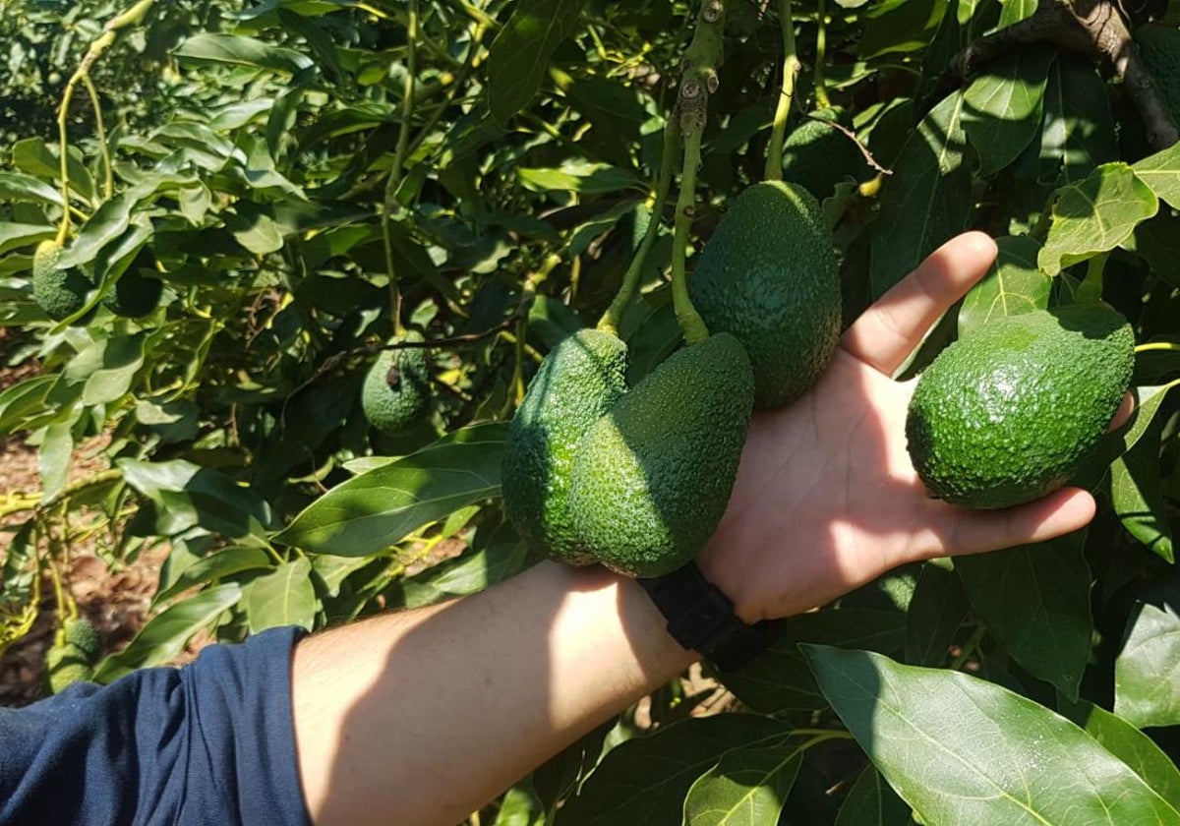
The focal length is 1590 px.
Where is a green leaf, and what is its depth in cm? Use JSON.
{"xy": [401, 495], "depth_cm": 71.7}
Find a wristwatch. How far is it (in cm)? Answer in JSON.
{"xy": [704, 619], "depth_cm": 69.6}
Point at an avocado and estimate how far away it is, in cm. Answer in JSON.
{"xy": [665, 460], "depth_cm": 60.2}
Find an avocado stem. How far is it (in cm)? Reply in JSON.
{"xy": [650, 231], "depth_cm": 66.3}
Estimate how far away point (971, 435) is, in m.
0.626
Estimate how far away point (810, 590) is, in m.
0.706
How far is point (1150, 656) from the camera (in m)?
0.681
